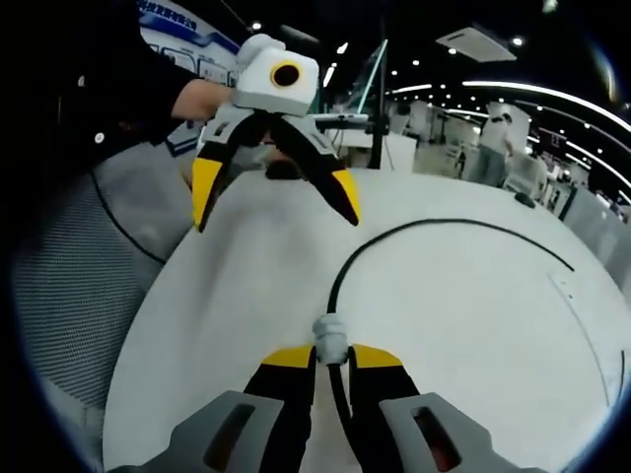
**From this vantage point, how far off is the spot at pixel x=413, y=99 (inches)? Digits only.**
159.7

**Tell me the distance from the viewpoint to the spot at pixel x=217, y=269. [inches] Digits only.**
8.0

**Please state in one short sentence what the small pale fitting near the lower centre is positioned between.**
The pale fitting is between the two yellow-tipped jaws of the nearer gripper.

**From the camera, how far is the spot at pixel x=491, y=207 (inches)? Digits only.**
14.8

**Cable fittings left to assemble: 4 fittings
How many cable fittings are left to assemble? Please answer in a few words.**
4 fittings

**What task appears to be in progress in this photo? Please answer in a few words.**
Handling a cable with grippers

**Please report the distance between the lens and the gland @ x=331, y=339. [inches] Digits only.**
4.3

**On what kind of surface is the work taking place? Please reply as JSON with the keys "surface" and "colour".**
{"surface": "table", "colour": "white"}

